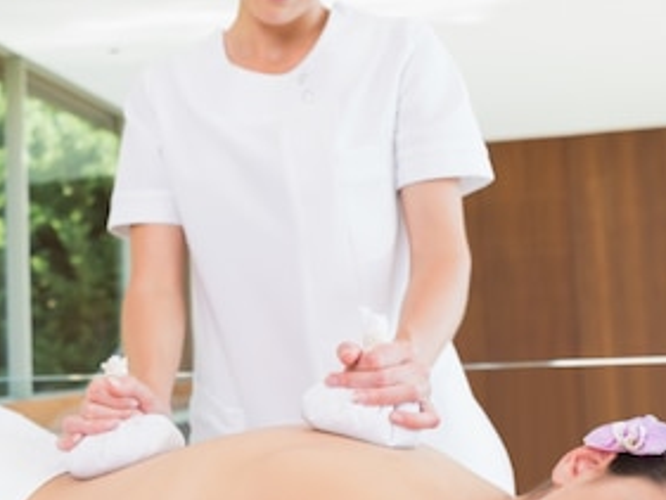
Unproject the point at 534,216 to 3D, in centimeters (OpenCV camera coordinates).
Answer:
(132, -22, 763)

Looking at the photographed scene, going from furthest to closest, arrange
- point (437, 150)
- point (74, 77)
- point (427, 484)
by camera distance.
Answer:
1. point (74, 77)
2. point (437, 150)
3. point (427, 484)

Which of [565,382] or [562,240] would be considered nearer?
[565,382]

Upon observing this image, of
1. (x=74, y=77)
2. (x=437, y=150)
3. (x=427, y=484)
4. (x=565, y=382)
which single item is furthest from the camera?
(x=74, y=77)

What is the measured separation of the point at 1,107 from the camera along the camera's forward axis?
20.7ft

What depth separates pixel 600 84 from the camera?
6694 millimetres

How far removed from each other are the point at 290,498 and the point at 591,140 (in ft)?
21.7

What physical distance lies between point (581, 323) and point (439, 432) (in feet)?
20.4

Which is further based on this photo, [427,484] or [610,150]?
[610,150]

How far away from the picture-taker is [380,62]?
1.76 meters

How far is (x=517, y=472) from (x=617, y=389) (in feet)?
1.54

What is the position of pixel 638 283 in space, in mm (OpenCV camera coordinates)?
(1892, 210, 7274)

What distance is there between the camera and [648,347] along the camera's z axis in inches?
289

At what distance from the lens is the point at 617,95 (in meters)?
6.87

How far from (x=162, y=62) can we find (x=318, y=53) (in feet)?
0.91

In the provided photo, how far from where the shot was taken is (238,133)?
5.80 feet

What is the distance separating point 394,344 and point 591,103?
6.02 metres

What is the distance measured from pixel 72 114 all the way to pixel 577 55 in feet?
10.1

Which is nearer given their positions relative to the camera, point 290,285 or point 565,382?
point 290,285

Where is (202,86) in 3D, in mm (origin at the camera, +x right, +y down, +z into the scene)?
(-215, -269, 1826)

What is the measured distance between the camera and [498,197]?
25.2 feet

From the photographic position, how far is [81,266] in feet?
23.1

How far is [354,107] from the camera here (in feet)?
5.71
